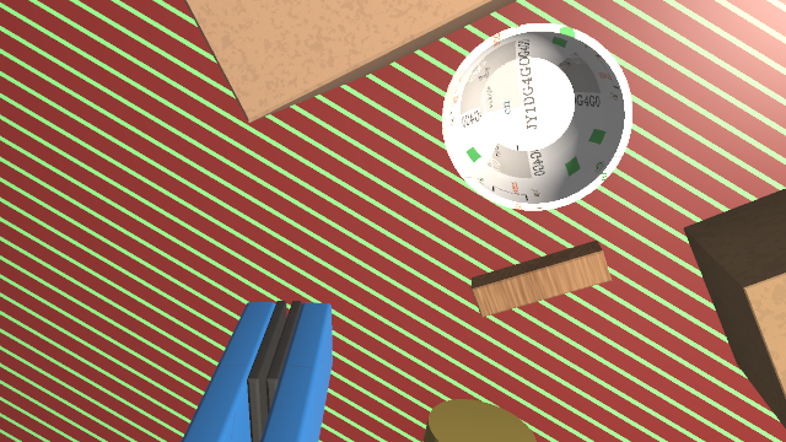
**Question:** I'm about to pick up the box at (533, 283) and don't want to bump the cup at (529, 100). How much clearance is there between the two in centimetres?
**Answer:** About 3.9 cm.

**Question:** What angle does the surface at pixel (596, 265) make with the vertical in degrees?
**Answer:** About 90 deg.

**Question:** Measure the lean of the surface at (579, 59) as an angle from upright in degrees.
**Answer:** About 16 deg.

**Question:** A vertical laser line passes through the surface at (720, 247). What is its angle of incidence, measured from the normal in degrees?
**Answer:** About 90 deg.

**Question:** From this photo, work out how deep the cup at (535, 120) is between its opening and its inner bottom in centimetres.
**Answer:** About 5.3 cm.

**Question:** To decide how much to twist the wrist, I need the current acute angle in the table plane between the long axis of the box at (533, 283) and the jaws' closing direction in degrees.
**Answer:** About 21 deg.

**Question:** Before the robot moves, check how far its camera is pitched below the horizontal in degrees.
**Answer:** About 73 deg.

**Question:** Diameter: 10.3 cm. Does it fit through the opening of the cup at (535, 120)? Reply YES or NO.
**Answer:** NO.

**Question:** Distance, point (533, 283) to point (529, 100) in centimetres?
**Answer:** About 8.3 cm.

